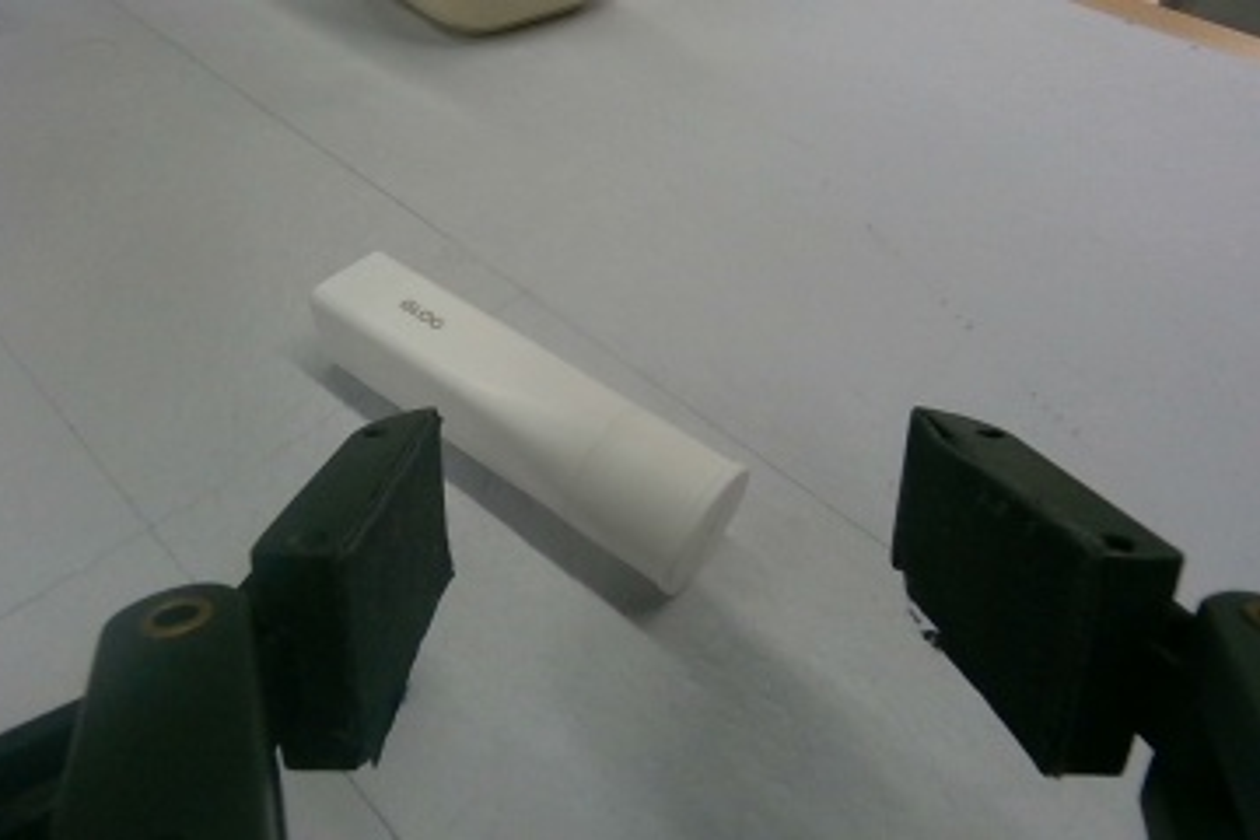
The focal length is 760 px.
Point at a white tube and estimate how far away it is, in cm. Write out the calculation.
Location: (519, 411)
Edge pixels: (484, 463), (559, 358)
Span in pixels = √((559 − 484)² + (463 − 358)²) = 129 px
Physical span ≈ 2.4 cm
Distance = focal length × physical span ÷ span in pixels = 760 × 2.4 ÷ 129 = 14.1 cm
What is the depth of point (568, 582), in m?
0.135
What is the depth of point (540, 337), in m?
0.173
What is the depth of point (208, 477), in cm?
14.3
